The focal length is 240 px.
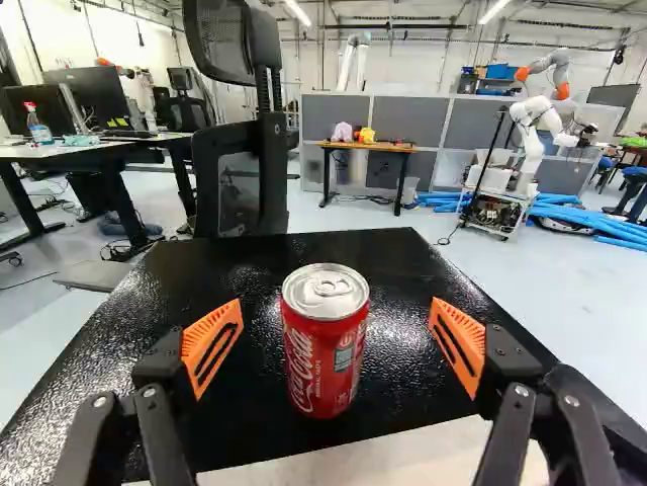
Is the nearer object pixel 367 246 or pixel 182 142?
pixel 367 246

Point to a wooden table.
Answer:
(365, 149)

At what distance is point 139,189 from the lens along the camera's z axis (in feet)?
10.58

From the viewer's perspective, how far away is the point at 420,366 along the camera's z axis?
8.82 inches

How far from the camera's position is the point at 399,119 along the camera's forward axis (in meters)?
2.77

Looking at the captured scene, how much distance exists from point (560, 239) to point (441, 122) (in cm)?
174.1

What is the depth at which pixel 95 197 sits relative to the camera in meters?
2.50

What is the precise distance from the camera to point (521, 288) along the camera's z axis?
1717 mm

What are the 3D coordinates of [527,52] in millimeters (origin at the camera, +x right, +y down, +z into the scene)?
(4524, -4713, 5496)

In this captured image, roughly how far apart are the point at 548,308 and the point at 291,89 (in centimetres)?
688.7

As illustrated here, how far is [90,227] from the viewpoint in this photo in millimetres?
2182

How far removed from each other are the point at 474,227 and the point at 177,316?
2899 mm

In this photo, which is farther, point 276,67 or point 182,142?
point 182,142

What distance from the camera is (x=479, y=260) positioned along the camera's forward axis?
2.01m

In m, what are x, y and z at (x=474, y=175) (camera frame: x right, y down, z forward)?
(1.341, -0.741, 2.306)

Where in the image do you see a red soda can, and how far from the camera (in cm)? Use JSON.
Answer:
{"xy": [325, 354], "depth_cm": 14.5}

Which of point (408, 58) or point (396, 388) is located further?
point (408, 58)

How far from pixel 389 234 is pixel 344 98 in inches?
113.80

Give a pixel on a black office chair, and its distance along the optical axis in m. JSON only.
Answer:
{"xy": [242, 177], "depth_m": 0.567}

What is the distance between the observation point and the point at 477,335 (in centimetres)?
13.7
